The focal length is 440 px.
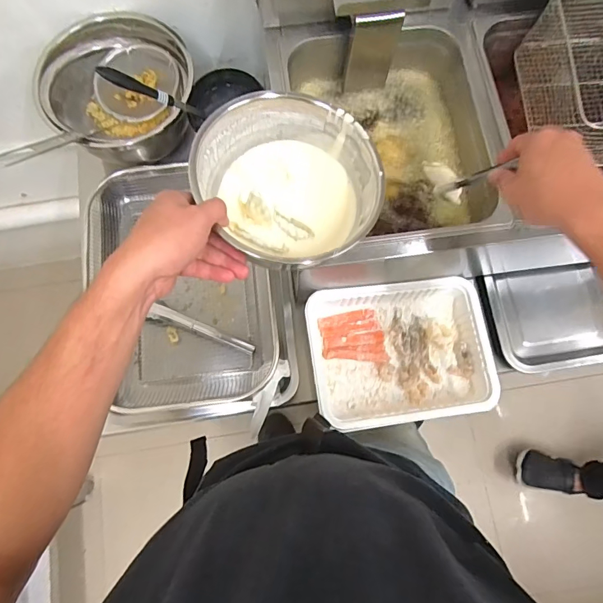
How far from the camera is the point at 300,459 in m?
0.37

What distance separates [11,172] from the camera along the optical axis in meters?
1.01

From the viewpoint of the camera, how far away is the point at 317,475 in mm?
332

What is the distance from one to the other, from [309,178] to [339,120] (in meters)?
0.07

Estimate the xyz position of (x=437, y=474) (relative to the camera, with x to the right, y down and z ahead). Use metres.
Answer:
(0.187, 0.238, 0.600)

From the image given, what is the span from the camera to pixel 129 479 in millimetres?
1356

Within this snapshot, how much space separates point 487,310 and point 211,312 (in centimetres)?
43.6

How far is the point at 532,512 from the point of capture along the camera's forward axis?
1312mm

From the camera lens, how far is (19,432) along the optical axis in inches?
11.74

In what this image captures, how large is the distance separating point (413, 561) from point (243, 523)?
111 mm

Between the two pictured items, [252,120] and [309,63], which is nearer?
[252,120]

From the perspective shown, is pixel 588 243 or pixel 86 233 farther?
pixel 86 233

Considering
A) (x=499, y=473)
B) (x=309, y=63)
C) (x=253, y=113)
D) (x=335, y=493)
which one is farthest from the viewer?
(x=499, y=473)

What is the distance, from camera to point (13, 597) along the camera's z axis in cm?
30.7

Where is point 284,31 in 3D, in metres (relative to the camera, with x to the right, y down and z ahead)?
(-0.023, -0.372, 0.607)

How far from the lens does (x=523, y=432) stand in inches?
53.92

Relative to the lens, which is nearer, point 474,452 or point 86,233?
point 86,233

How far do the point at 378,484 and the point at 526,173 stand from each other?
0.30 m

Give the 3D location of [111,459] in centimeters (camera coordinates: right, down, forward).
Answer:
(-59.9, 49.6, 136.3)

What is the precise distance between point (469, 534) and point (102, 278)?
1.164ft

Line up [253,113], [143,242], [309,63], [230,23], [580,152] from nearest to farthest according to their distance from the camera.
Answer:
[143,242]
[580,152]
[253,113]
[309,63]
[230,23]

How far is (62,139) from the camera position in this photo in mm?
586

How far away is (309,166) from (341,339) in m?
0.27
